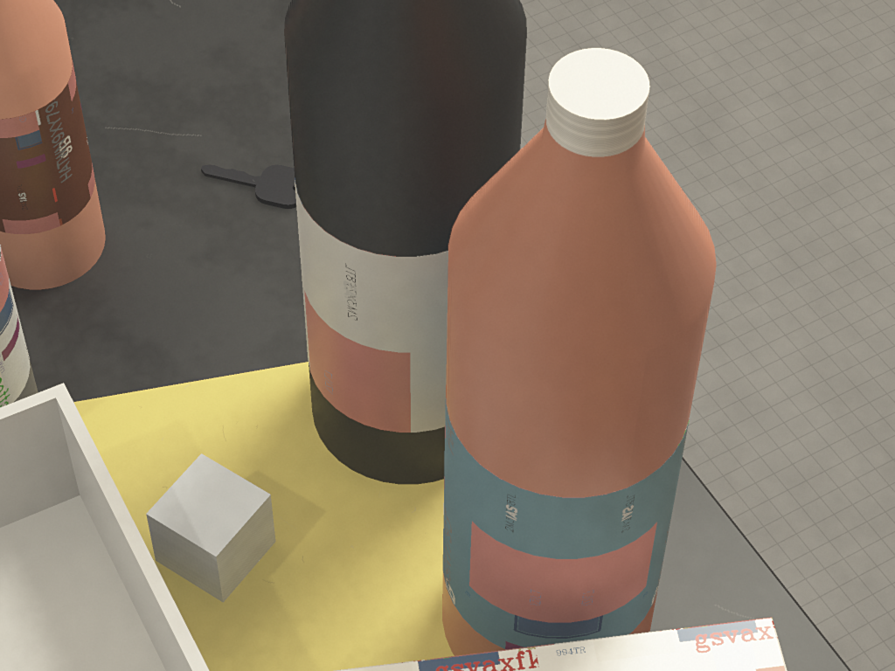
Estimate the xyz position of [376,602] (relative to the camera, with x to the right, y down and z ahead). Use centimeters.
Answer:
(-3.0, 11.3, 83.1)

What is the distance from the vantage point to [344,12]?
67.8 cm

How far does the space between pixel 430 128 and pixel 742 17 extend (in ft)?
5.324

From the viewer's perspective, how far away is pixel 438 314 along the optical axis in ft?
2.548

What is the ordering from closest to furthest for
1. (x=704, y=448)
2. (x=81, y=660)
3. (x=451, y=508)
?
(x=451, y=508) < (x=81, y=660) < (x=704, y=448)

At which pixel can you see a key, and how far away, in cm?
[266, 185], 97.3 cm

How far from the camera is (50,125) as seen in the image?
86.0 centimetres

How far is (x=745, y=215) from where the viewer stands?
2065 millimetres

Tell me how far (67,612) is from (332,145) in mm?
246

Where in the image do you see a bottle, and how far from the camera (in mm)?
(569, 372), 624 mm

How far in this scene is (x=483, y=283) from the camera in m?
0.625

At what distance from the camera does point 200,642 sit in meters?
0.818

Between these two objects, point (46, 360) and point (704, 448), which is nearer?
point (46, 360)

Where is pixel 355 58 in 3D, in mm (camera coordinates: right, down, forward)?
(-32, -96, 681)

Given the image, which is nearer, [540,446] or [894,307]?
[540,446]

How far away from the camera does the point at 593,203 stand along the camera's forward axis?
0.597 metres

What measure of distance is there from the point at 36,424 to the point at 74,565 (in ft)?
0.225

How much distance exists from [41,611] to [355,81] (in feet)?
0.927

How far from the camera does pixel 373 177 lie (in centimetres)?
71.3
